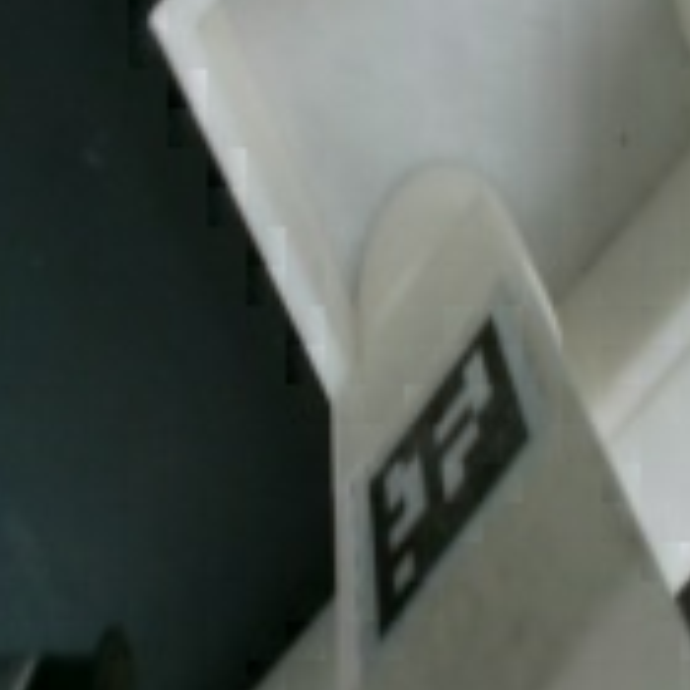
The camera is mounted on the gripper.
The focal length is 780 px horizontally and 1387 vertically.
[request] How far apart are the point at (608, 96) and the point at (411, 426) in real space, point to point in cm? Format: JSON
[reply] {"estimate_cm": 6.3}
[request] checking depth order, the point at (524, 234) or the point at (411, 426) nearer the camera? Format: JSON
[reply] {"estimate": "point at (411, 426)"}
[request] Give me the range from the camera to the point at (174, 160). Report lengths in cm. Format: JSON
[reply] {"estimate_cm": 14.0}
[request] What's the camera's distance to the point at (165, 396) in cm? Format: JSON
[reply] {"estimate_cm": 14.9}
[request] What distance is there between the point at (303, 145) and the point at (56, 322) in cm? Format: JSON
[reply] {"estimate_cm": 4.8}
